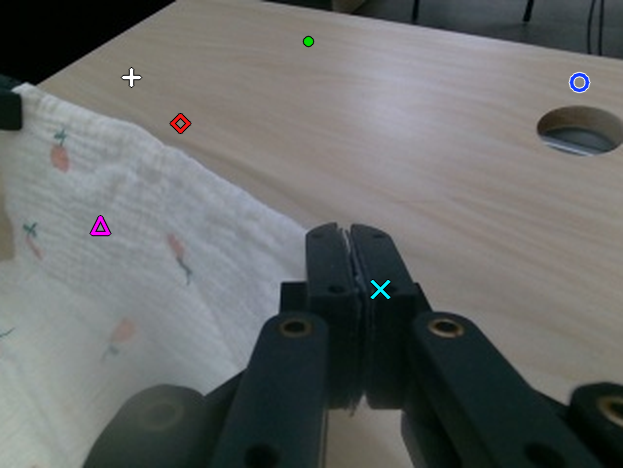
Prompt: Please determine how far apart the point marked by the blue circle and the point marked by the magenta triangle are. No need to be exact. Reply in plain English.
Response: The point marked by the blue circle and the point marked by the magenta triangle sit about 33 centimetres from each other.

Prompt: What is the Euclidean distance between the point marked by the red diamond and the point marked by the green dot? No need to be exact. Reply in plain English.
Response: Straight-line distance, the point marked by the red diamond to the point marked by the green dot: 16 centimetres.

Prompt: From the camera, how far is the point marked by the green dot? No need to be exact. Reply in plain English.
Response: The distance from the camera to the point marked by the green dot is 42 centimetres.

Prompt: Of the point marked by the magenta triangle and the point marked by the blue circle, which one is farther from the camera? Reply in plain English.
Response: Of the point marked by the blue circle and the point marked by the magenta triangle, the one sitting further away is the point marked by the blue circle.

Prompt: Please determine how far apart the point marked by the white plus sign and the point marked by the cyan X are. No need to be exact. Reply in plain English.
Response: Between the point marked by the white plus sign and the point marked by the cyan X, the distance is 47 centimetres.

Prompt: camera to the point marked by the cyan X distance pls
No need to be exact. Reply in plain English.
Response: The camera depth at the point marked by the cyan X is 8 centimetres.

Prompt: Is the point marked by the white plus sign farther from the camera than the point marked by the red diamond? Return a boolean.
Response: True

